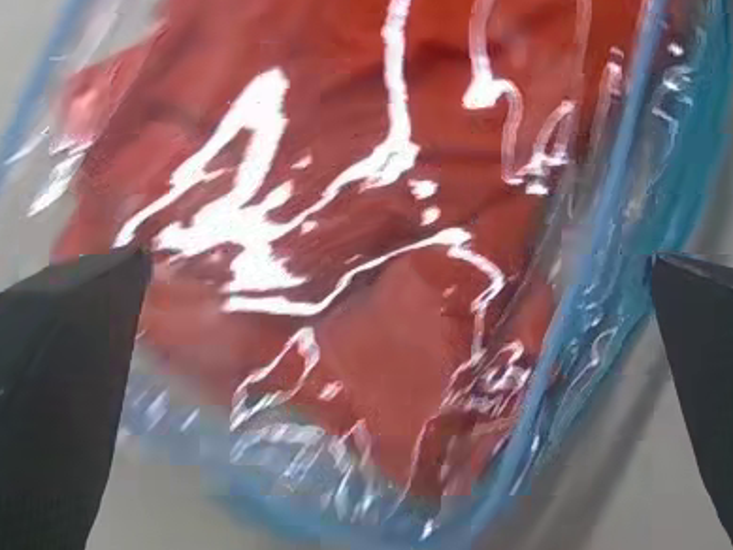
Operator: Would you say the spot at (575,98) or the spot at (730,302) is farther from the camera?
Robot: the spot at (575,98)
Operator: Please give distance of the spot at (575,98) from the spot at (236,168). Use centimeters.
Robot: 10.0 cm
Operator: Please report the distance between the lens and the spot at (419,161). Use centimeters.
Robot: 20.1 cm
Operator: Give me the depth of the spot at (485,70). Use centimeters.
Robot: 20.0 cm
